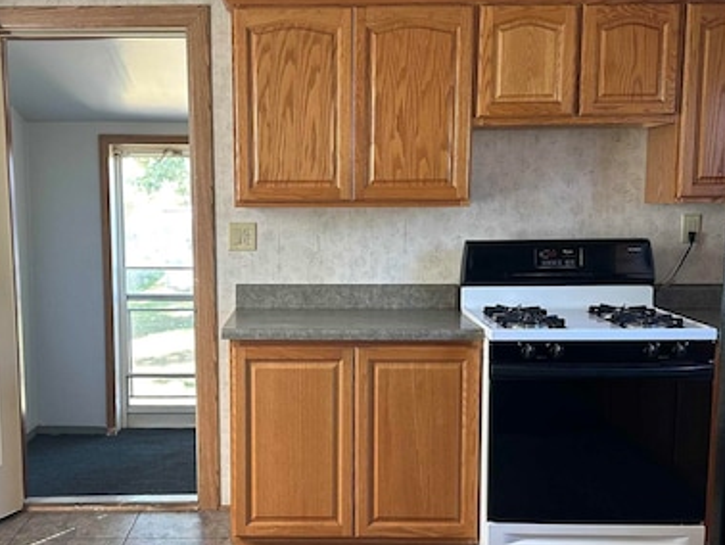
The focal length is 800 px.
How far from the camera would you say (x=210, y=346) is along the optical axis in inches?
130

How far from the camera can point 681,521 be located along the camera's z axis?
2.81 metres

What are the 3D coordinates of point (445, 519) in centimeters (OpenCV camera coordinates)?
(30, 89, 286)

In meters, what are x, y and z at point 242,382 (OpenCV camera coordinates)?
(-0.42, 0.39, 2.76)

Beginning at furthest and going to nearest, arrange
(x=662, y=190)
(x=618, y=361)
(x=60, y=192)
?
(x=60, y=192) → (x=662, y=190) → (x=618, y=361)

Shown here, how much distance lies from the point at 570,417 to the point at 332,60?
1507 mm

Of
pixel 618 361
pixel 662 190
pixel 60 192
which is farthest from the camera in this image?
pixel 60 192

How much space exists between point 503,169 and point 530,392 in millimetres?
1041

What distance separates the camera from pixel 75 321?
4.96m

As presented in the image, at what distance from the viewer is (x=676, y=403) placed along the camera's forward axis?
2752mm

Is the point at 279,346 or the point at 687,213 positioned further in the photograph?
the point at 687,213

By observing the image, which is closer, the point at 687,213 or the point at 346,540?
the point at 346,540

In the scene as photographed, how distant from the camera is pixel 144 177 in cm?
511

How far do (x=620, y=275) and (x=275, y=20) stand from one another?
1692mm

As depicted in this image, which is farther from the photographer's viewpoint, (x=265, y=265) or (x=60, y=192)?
(x=60, y=192)

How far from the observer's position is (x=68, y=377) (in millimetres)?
4971

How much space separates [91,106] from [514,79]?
9.10 ft

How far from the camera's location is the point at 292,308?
10.9 feet

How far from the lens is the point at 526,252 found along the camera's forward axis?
3301 mm

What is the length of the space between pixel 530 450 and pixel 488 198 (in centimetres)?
109

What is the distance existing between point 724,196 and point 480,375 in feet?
3.84

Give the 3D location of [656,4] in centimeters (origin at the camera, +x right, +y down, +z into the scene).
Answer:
(104, -95, 301)

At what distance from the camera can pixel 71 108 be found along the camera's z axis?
15.4 feet
